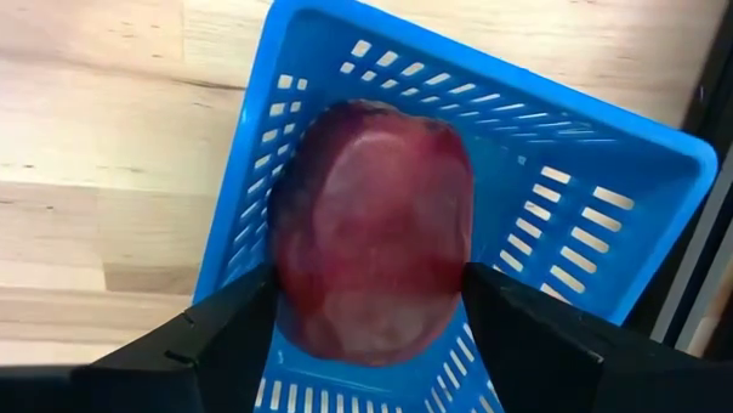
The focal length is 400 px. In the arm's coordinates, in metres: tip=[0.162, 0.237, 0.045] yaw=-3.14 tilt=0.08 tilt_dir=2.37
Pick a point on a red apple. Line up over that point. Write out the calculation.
Red apple: pixel (374, 231)
Spot straight below the gripper: (379, 287)
Gap right in the picture: about -0.003 m
Gap up in the picture: about 0.020 m
Picture right, in the arm's axes = (cos(yaw), sin(yaw)) = (cos(-3.14), sin(-3.14)) = (-1.000, -0.002)
Picture up, in the arm's axes = (-sin(yaw), cos(yaw)) = (0.002, -1.000)
Move = gap right * picture right + gap up * picture up = -0.003 * (-1.000, -0.002) + 0.020 * (0.002, -1.000) = (0.003, -0.020) m
Goal = tip + move = (0.162, 0.237) + (0.003, -0.020) = (0.165, 0.217) m
Length of the move = sqrt(0.003^2 + (-0.020)^2) = 0.02022 m
Already lined up (within 0.02 m)? 0.02022 >= 0.02, so no
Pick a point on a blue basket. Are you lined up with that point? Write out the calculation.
Blue basket: pixel (575, 208)
Spot straight below the gripper: (379, 287)
Gap right in the picture: about 0.082 m
Gap up in the picture: about 0.005 m
Picture right, in the arm's axes = (cos(yaw), sin(yaw)) = (cos(-3.14), sin(-3.14)) = (-1.000, -0.002)
Picture up, in the arm's axes = (-sin(yaw), cos(yaw)) = (0.002, -1.000)
Move = gap right * picture right + gap up * picture up = 0.082 * (-1.000, -0.002) + 0.005 * (0.002, -1.000) = (-0.082, -0.005) m
Goal = tip + move = (0.162, 0.237) + (-0.082, -0.005) = (0.080, 0.232) m
Length of the move = sqrt((-0.082)^2 + (-0.005)^2) = 0.082 m
Lined up (within 0.02 m)? 0.082 >= 0.02, so no
